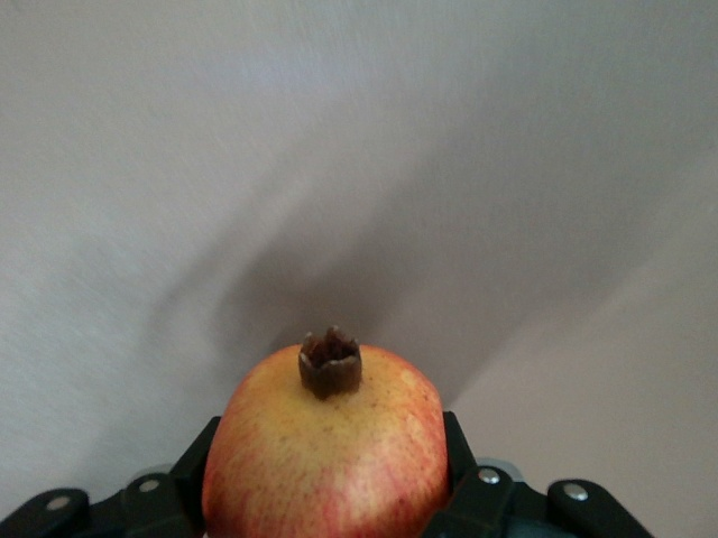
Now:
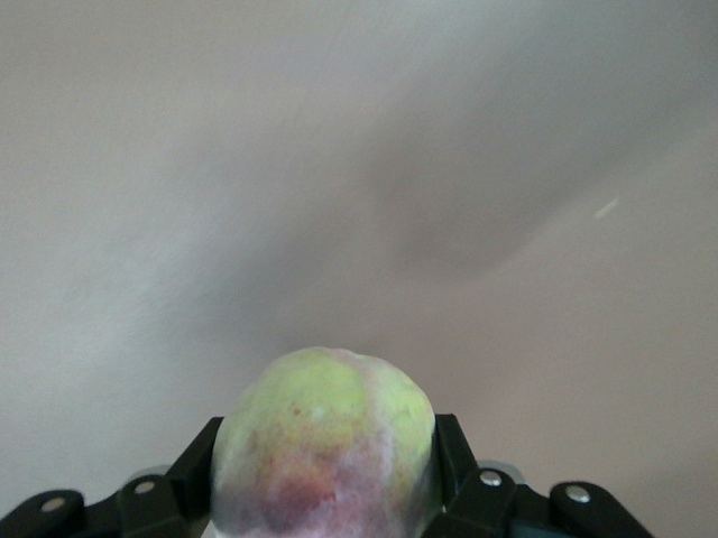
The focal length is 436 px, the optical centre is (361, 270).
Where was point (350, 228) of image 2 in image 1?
out of view
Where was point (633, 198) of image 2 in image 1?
out of view
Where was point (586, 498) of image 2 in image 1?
on the gripper
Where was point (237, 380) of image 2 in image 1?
out of view
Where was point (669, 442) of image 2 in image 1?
out of view
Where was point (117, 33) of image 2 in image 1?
out of view
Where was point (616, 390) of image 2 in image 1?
[666, 16]
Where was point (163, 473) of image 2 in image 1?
on the gripper
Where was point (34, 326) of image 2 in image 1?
out of view
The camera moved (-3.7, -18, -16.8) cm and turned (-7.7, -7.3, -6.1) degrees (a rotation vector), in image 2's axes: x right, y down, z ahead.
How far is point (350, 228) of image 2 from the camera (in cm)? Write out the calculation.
Same point in image 1: out of view, so can't triangulate
Depth by eye ~ 25.4 cm
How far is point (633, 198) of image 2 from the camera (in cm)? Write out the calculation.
Same point in image 1: out of view, so can't triangulate
Depth by eye ~ 24.3 cm
